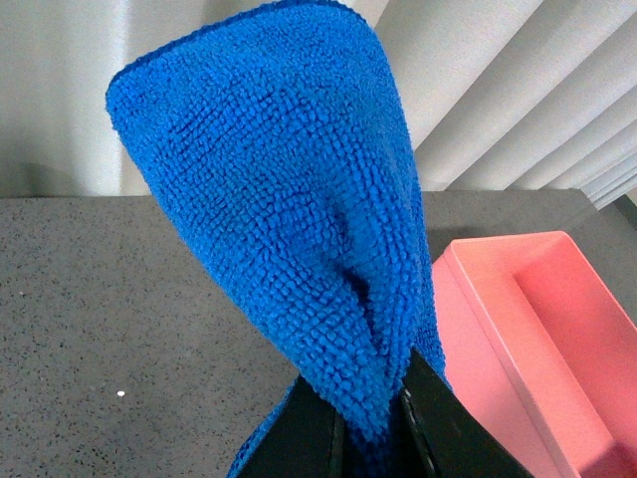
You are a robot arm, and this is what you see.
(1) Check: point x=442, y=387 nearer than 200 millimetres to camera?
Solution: yep
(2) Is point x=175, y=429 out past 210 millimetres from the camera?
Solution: yep
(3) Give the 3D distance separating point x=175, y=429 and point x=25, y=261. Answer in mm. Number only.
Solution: 194
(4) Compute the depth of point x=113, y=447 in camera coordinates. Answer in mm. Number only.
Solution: 291
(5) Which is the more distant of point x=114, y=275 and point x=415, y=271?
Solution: point x=114, y=275
